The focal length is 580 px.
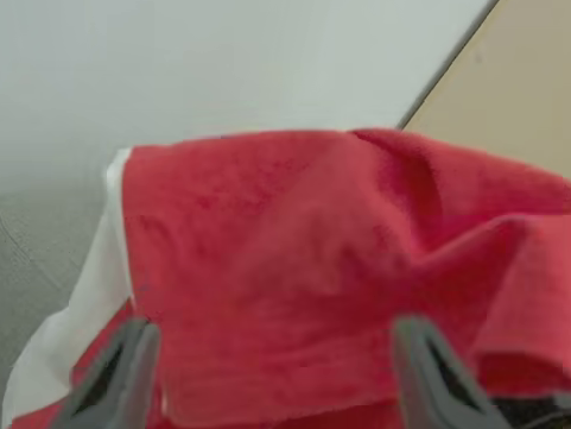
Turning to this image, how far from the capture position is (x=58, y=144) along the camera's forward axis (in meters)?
0.731

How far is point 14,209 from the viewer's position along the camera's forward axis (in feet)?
2.362

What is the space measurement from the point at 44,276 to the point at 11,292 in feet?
0.114

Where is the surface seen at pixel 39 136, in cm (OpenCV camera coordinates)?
(-29.3, -9.4, 69.5)

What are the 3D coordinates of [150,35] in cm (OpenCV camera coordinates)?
(-16.7, -22.0, 73.9)

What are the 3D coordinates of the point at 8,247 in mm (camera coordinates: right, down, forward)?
(-264, 31, 542)

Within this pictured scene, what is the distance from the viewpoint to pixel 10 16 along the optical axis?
1.885 ft

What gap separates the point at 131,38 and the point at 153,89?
9.8 centimetres

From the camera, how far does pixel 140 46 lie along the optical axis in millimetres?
738

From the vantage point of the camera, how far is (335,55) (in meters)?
1.148

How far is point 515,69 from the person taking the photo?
3.812 feet

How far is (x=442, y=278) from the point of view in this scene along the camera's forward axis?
0.138 m

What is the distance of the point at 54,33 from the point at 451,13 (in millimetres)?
1043

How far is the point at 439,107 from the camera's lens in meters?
1.257

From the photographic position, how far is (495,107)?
1.187 metres
